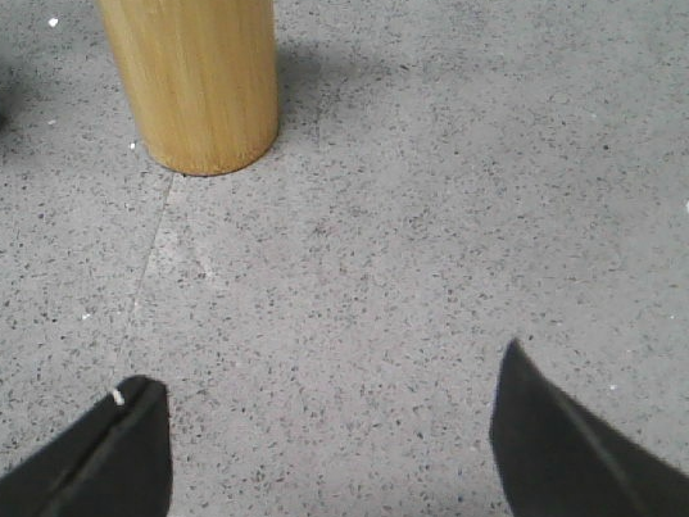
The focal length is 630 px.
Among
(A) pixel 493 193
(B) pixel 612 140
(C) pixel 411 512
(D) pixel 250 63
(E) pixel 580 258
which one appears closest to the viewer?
(C) pixel 411 512

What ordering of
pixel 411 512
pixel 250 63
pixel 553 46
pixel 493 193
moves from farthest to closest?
pixel 553 46
pixel 493 193
pixel 250 63
pixel 411 512

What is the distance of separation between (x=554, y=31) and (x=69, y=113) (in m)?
0.308

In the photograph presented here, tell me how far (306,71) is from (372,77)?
0.042 m

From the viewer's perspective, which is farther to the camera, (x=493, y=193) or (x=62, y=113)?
(x=62, y=113)

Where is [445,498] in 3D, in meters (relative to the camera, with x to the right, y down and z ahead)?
(0.040, 0.095, 0.257)

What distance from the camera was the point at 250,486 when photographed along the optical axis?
25.7cm

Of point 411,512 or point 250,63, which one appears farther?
point 250,63

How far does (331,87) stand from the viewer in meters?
0.383

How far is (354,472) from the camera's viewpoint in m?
0.261

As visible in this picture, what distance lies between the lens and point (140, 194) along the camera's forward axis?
335 mm

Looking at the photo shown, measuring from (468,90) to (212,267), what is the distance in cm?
19.1

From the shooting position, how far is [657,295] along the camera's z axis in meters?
0.310

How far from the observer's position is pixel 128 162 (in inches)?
13.63

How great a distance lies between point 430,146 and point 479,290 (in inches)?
3.72

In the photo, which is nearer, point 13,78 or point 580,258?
point 580,258

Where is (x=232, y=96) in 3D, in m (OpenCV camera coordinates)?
(-0.053, -0.077, 0.299)

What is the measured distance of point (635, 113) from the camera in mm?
377

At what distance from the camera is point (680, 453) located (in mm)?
270

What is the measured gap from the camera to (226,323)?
29.5 cm

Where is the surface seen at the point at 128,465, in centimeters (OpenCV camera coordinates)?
(-3.2, 3.1, 9.5)

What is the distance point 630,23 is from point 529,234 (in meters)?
0.193
